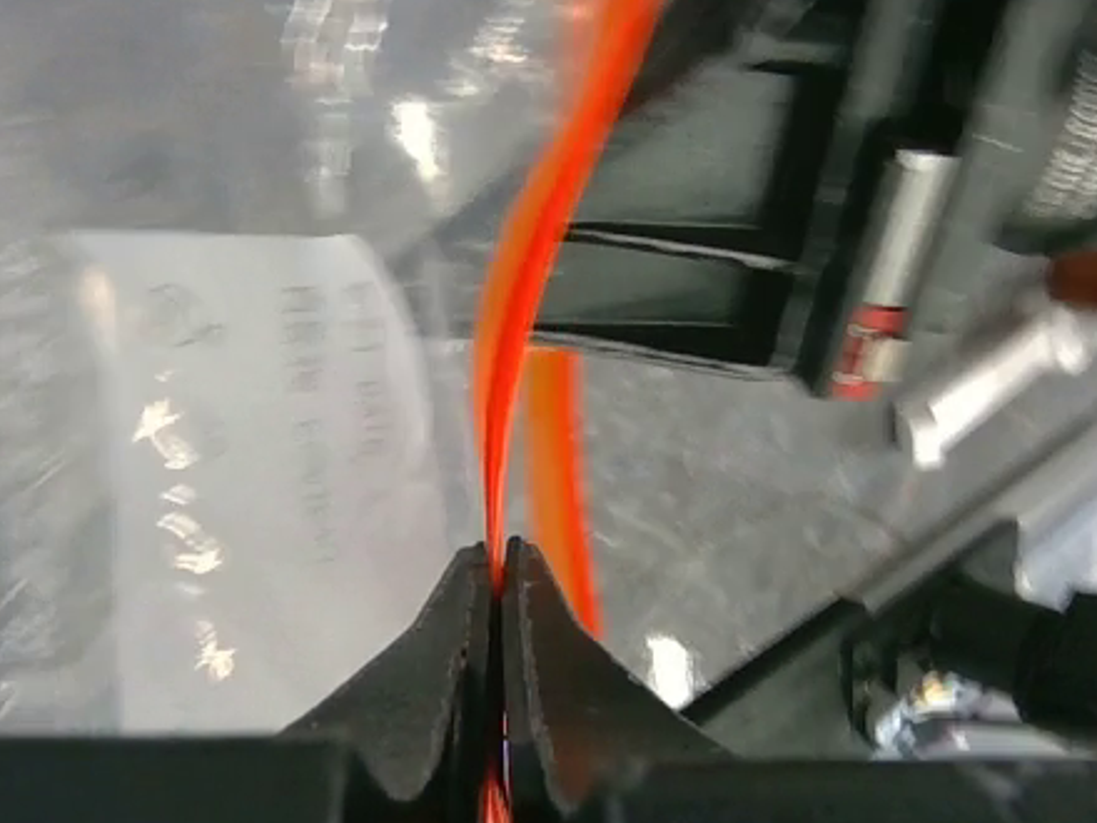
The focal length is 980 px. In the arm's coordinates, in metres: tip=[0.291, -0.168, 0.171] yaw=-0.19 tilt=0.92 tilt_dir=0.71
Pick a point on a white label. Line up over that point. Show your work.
White label: at (258, 470)
Where the gripper would land: (138, 420)
Offset right in the picture ≈ 0.035 m
Offset up in the picture ≈ -0.020 m
Picture right, in the arm's axes = (cos(yaw), sin(yaw)) = (cos(-0.19), sin(-0.19)) = (0.982, -0.189)
Picture up, in the arm's axes = (-sin(yaw), cos(yaw)) = (0.189, 0.982)
Move = offset right × picture right + offset up × picture up = 0.035 × (0.982, -0.189) + (-0.020) × (0.189, 0.982) = (0.031, -0.026) m
Target = tip + move = (0.291, -0.168) + (0.031, -0.026) = (0.322, -0.194) m
Distance to move = √(0.031² + (-0.026)²) = 0.040 m
Lined up before the move (within 0.02 m)? 0.040 ≥ 0.02, so no
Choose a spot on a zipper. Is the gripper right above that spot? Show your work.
Zipper: at (557, 243)
Where the gripper would land: (138, 420)
Offset right in the picture ≈ 0.041 m
Offset up in the picture ≈ 0.048 m
Picture right, in the arm's axes = (cos(yaw), sin(yaw)) = (cos(-0.19), sin(-0.19)) = (0.982, -0.189)
Picture up, in the arm's axes = (-sin(yaw), cos(yaw)) = (0.189, 0.982)
Move = offset right × picture right + offset up × picture up = 0.041 × (0.982, -0.189) + 0.048 × (0.189, 0.982) = (0.049, 0.039) m
Target = tip + move = (0.291, -0.168) + (0.049, 0.039) = (0.340, -0.129) m
Distance to move = √(0.049² + 0.039²) = 0.063 m
Lined up (within 0.02 m)? 0.063 ≥ 0.02, so no
